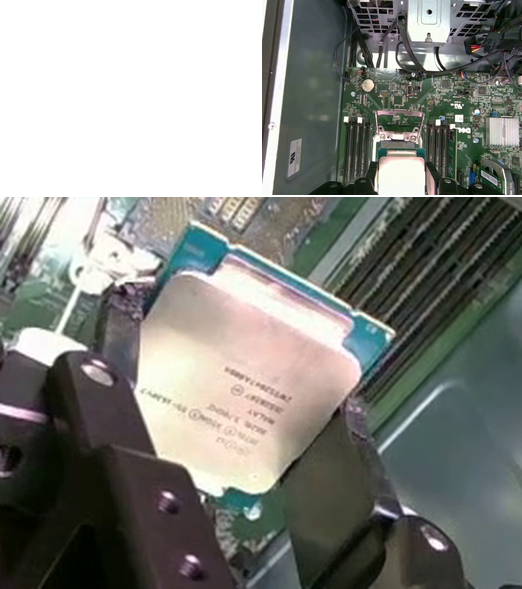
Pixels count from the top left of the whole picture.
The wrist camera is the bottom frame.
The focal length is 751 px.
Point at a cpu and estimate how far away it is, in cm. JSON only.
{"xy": [261, 381], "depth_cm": 14.5}
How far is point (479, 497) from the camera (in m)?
0.213
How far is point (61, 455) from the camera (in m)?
0.109
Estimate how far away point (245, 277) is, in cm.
14.0
